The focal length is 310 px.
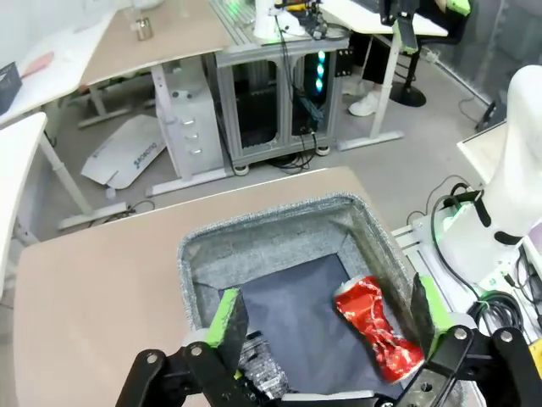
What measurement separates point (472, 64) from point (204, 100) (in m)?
2.537

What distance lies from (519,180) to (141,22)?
4.499 feet

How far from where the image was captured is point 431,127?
1.940 m

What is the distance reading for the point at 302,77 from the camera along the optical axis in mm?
1603

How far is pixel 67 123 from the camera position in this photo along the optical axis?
197.8 centimetres

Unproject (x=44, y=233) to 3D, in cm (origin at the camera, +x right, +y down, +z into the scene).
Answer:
(-127.4, 14.3, 139.0)

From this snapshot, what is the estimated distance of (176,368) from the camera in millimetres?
93

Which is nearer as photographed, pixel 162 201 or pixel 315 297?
pixel 315 297

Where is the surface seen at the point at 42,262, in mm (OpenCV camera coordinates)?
(-356, 85, 380)

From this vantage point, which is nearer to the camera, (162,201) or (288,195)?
(288,195)

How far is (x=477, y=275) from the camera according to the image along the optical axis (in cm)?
47.0

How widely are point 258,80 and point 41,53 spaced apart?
122.2cm

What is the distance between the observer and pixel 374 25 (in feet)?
3.988

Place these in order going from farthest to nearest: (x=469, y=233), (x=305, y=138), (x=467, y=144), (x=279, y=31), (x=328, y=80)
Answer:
(x=305, y=138) → (x=328, y=80) → (x=279, y=31) → (x=467, y=144) → (x=469, y=233)

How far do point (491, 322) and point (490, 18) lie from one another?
2.785 metres

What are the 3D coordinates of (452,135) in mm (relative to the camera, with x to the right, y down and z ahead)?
(1309, -525, 1904)

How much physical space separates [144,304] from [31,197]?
66.04 inches

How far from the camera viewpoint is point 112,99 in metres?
2.107

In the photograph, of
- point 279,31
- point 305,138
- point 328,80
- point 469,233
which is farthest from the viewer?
point 305,138

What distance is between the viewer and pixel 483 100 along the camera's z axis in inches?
88.39

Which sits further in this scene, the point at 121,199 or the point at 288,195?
the point at 121,199

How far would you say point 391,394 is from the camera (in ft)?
0.926

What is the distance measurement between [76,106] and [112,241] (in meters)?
2.365
